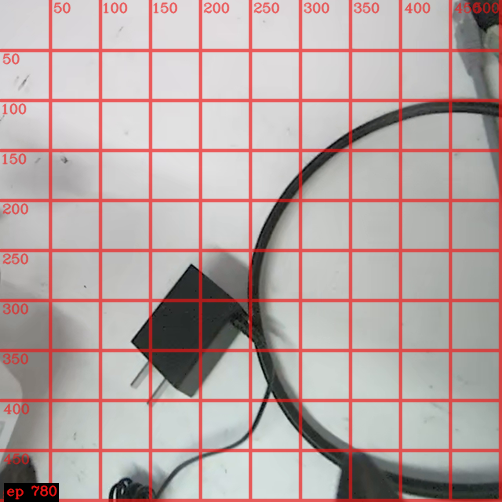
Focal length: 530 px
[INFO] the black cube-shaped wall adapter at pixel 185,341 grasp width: 4.8 cm
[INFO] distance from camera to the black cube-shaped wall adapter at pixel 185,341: 25.7 cm
